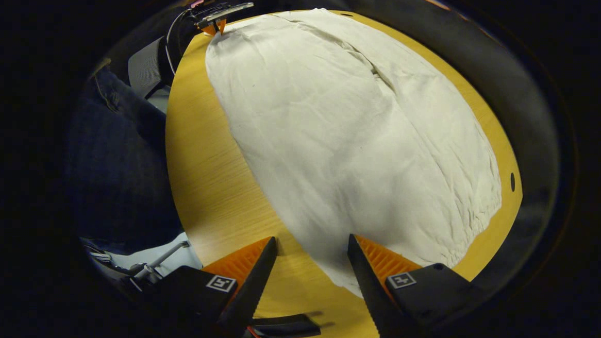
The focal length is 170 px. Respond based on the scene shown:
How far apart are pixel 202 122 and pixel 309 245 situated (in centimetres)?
20.4

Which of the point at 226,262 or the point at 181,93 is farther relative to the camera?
the point at 181,93

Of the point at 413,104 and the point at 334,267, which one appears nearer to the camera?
the point at 334,267

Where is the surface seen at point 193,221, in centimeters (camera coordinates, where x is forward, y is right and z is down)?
(14.8, -12.1, 6.5)

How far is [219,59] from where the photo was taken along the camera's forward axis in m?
0.216

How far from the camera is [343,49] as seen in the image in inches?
8.28

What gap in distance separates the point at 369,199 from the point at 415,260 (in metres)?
0.100

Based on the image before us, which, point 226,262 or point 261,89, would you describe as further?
point 261,89

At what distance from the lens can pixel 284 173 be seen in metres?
0.157

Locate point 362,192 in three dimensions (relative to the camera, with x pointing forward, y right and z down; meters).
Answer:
(0.147, 0.059, 0.025)

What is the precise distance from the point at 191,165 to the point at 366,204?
19.7 centimetres

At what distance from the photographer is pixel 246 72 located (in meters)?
0.198

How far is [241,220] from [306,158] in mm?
94

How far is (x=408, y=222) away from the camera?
0.132 meters

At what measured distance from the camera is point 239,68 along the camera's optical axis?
202mm

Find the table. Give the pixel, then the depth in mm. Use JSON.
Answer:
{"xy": [206, 186], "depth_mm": 158}

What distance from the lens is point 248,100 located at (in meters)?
0.182

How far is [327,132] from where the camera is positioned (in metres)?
0.165
